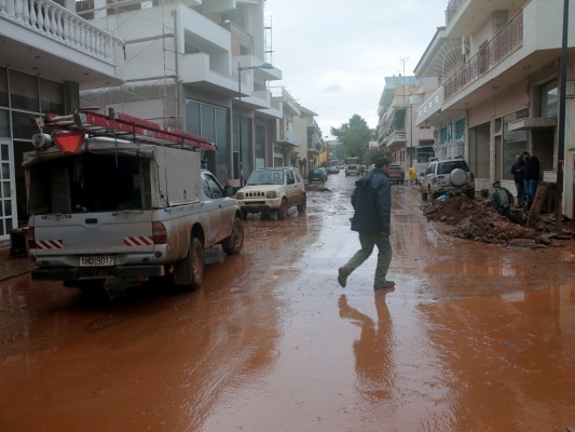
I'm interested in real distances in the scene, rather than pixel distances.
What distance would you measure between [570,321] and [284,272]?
176 inches

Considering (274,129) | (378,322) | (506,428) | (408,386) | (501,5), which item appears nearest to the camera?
(506,428)

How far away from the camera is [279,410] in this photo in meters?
3.74

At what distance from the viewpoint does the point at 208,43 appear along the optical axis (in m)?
25.0

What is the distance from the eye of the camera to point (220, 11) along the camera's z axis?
28.4 meters

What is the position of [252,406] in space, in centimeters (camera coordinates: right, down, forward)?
(-26, 141, 383)

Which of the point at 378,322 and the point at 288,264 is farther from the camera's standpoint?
the point at 288,264

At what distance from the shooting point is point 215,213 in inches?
359

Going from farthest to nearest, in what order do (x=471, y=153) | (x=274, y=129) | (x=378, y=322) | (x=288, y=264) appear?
(x=274, y=129), (x=471, y=153), (x=288, y=264), (x=378, y=322)

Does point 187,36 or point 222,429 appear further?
point 187,36

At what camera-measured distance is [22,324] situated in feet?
20.8

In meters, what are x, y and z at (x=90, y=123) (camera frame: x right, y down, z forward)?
(-2.33, -1.09, 6.16)

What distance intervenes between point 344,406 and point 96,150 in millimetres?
4615

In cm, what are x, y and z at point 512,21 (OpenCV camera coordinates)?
(713, -616, 1620)

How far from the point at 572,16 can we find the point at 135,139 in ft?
40.4

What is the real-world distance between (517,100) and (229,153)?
14657mm

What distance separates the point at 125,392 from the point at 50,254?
10.7ft

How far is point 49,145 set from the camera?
261 inches

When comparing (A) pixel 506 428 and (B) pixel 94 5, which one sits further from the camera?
(B) pixel 94 5

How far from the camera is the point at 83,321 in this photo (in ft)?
20.9

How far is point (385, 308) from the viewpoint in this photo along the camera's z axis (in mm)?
6453

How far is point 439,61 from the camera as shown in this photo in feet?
107

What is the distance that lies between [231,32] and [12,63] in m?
16.9
